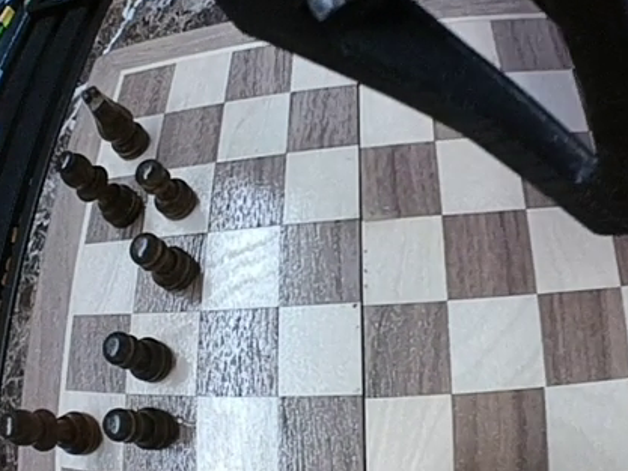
* **point (36, 65) vs point (353, 45) closest:** point (353, 45)
* **point (532, 104) depth (millimetres):** 77
* **depth gap point (240, 220) vs point (505, 79) (millimetres):** 115
* **point (103, 292) observed depth (millimetres):** 195
* **point (303, 271) distance from viewpoint (millimetres):** 179
